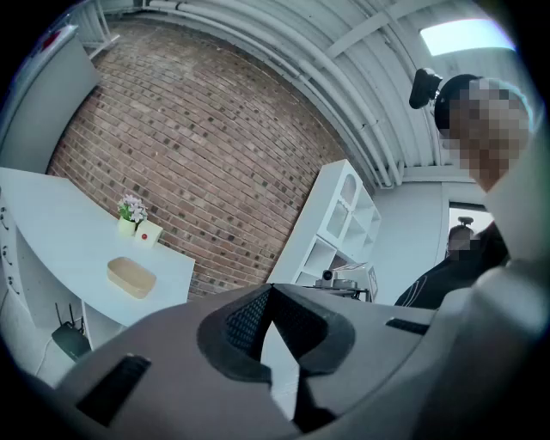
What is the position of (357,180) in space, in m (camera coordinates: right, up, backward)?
(0.696, 0.323, -0.957)

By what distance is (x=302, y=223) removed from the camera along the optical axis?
0.946m

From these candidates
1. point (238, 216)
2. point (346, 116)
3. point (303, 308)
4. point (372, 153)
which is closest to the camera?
point (303, 308)

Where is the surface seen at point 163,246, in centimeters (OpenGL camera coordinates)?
(-65.6, -16.1, -62.8)

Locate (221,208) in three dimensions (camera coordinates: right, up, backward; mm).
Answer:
(-343, 71, -808)

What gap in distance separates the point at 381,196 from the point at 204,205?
2.232 metres

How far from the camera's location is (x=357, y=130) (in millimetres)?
1075

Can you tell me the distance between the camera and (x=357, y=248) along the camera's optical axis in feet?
3.660

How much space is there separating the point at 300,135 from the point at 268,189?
60.3 cm

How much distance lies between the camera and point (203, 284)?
78.7 cm

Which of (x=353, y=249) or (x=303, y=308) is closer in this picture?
(x=303, y=308)

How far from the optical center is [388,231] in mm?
1329

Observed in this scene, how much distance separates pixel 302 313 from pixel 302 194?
1.084 metres

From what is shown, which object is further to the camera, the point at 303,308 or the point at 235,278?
the point at 235,278

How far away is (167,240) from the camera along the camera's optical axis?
666 mm

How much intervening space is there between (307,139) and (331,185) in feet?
1.727

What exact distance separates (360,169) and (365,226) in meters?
0.891

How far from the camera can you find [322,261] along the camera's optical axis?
3.004 feet

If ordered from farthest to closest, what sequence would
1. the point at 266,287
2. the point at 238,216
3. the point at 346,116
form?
the point at 346,116 > the point at 238,216 > the point at 266,287

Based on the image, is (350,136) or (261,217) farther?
(350,136)

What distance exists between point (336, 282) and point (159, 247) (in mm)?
854

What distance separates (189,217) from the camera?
2.370ft

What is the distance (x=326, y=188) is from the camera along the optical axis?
0.921m
